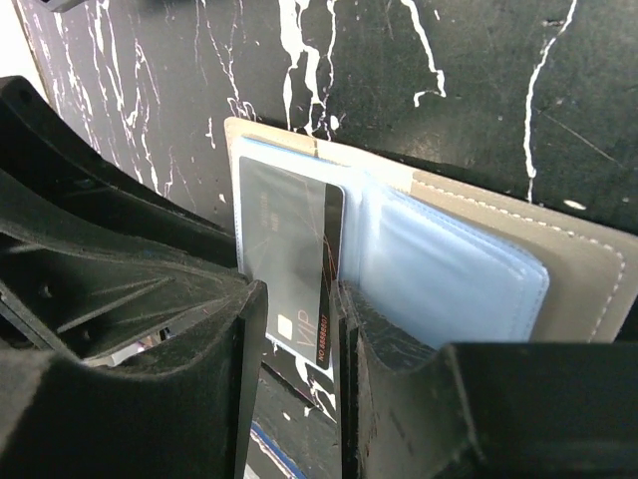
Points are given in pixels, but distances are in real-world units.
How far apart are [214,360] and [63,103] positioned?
463 mm

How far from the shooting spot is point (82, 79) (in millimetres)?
344

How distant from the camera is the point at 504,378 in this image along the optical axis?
1.26 inches

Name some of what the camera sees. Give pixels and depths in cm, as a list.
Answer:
- dark grey card [289, 229]: 15.8 cm

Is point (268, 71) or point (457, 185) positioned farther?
point (268, 71)

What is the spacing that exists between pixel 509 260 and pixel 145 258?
0.423ft

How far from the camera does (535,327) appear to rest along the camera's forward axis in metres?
0.102

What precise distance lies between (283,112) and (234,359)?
0.102 metres

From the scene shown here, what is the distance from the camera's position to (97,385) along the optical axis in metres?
0.040

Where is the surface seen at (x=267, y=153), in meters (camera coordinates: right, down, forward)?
(-0.021, -0.036, 0.158)

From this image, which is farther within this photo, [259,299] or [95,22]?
[95,22]

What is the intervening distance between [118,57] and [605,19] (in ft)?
0.936

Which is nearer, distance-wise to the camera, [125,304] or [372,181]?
[372,181]

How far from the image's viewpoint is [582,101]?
3.26 inches

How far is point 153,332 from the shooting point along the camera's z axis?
17.8cm

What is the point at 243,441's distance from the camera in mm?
103

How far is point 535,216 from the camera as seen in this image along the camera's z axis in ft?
0.313

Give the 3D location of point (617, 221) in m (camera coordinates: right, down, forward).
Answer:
(0.065, -0.005, 0.084)
